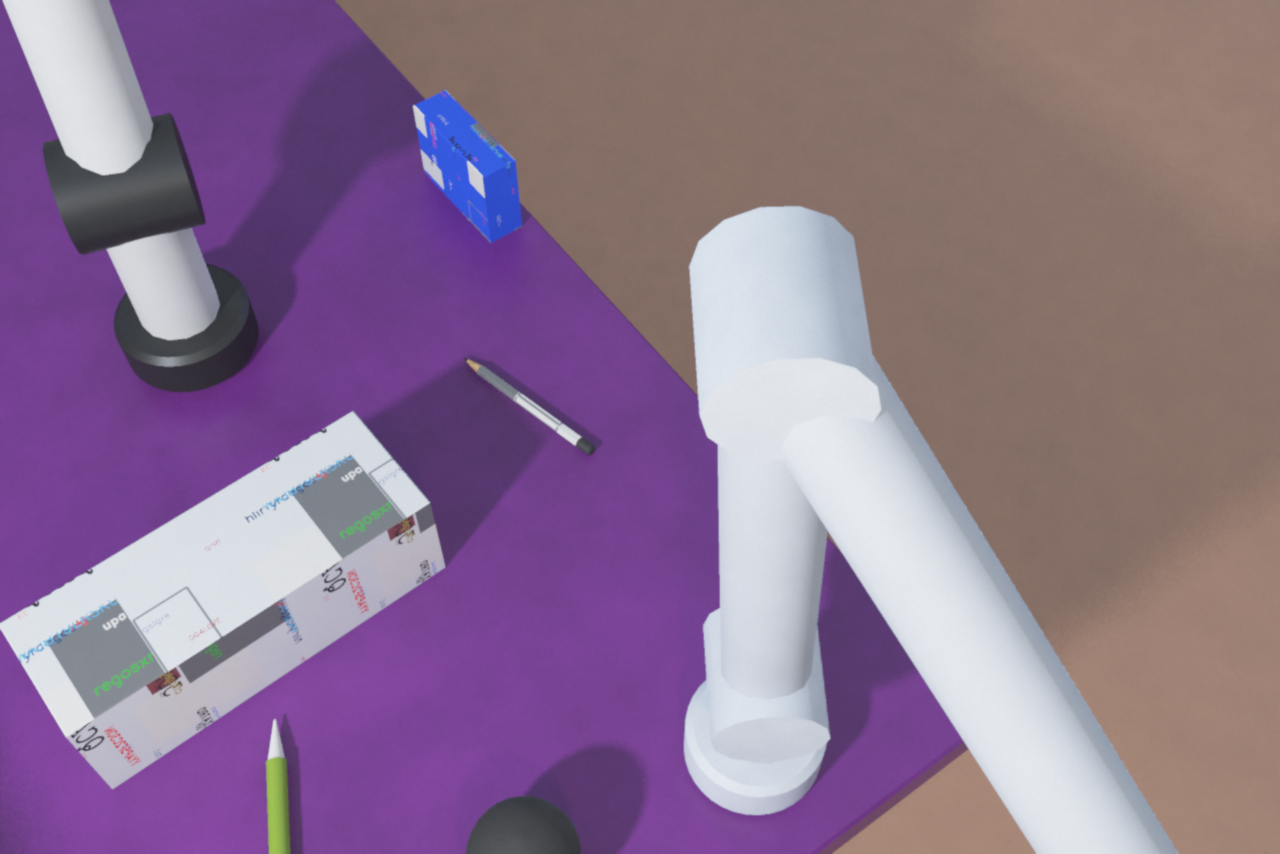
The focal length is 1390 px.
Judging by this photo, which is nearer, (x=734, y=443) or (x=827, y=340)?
(x=827, y=340)

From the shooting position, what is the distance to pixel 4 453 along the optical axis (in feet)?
2.794

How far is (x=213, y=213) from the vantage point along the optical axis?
96.4 cm

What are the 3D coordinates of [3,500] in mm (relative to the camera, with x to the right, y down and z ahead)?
(-381, 44, 833)

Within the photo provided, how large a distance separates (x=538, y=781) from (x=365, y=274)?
0.374m

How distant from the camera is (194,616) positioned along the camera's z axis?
708mm

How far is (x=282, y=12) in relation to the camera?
3.554 feet

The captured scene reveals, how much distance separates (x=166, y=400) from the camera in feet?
2.868

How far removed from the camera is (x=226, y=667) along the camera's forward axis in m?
0.725

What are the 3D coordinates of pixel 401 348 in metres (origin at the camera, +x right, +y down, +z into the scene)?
(-0.154, -0.051, 0.898)

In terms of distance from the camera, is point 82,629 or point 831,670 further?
point 831,670

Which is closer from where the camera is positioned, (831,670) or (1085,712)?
(1085,712)

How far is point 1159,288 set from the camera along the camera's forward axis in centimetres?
203.2

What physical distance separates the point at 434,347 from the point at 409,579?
17.6 cm

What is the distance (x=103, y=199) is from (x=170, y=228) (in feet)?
0.133

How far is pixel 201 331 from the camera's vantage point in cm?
86.1

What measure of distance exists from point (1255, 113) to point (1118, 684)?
1.071 metres

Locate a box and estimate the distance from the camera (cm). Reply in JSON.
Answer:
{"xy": [468, 166], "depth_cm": 90.6}
